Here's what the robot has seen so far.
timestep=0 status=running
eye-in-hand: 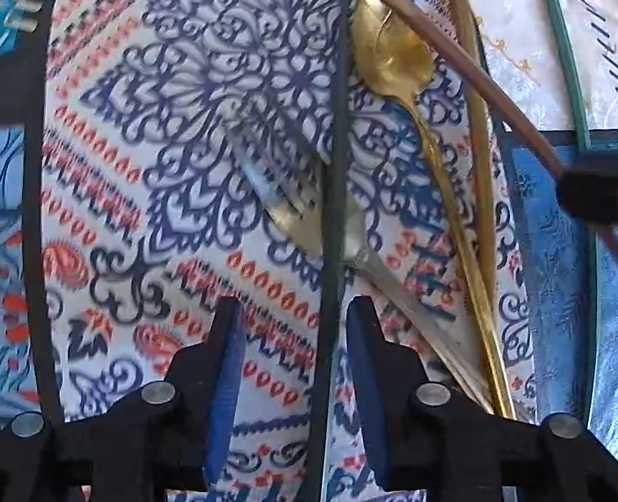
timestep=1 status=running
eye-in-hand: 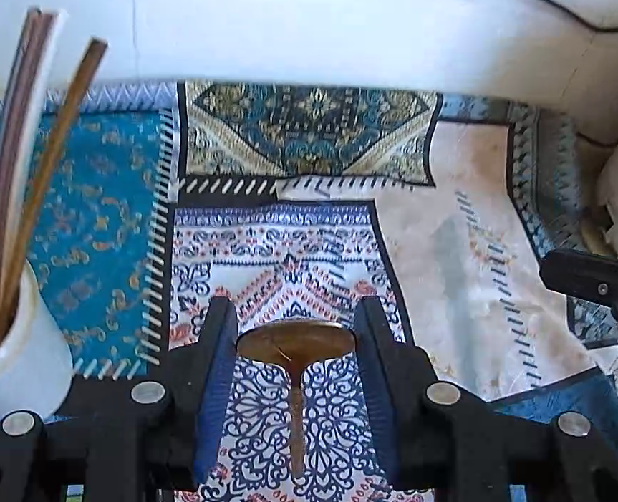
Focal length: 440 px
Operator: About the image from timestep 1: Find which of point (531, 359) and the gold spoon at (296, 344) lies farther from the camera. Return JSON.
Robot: {"value": "point (531, 359)"}
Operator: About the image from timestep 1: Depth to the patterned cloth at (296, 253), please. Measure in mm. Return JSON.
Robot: {"value_mm": 342}
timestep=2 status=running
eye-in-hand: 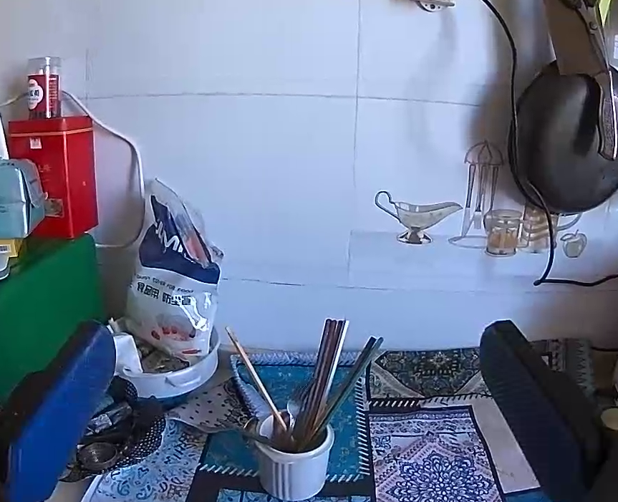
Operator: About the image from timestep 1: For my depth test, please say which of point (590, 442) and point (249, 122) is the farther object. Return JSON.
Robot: {"value": "point (249, 122)"}
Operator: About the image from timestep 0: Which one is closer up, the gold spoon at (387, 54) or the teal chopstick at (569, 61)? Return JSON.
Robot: {"value": "gold spoon"}
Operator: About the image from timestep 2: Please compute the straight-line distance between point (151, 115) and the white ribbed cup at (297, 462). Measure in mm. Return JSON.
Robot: {"value_mm": 530}
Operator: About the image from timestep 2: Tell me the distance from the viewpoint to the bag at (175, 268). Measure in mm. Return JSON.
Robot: {"value_mm": 590}
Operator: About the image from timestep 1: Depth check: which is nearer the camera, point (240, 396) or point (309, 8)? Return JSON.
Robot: {"value": "point (240, 396)"}
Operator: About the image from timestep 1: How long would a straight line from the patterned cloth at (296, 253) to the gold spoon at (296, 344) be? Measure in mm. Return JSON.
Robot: {"value_mm": 222}
